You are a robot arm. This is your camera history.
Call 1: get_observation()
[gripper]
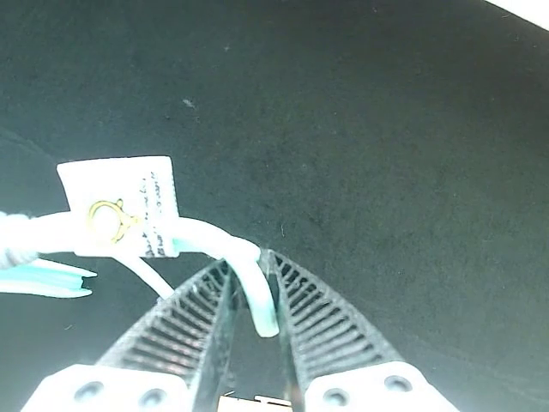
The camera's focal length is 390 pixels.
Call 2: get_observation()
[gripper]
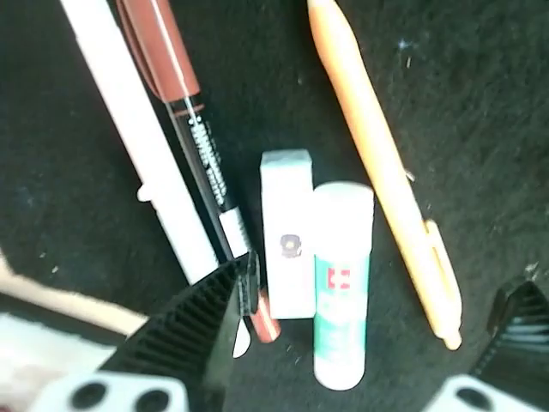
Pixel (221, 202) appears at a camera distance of 13.5 centimetres.
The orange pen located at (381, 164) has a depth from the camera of 12.9 centimetres.
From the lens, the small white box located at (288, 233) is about 13.0 centimetres away.
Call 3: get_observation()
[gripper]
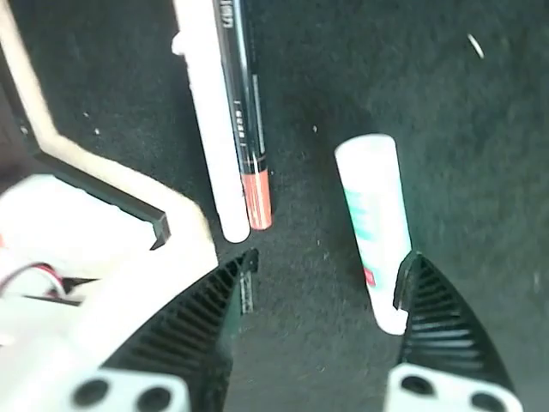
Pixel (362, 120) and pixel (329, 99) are 1.4 centimetres apart.
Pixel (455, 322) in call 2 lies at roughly 15.4 centimetres from the camera.
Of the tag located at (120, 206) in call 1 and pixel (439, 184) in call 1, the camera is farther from pixel (439, 184) in call 1.
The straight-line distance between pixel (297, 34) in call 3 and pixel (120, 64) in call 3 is 7.4 centimetres.
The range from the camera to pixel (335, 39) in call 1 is 36.1 centimetres.
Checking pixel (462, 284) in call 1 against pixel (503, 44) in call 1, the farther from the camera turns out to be pixel (503, 44) in call 1.
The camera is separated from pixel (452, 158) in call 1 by 33.4 centimetres.
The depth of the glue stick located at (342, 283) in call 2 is 13.4 centimetres.
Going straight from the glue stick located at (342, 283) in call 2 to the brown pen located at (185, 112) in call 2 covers 7.7 centimetres.
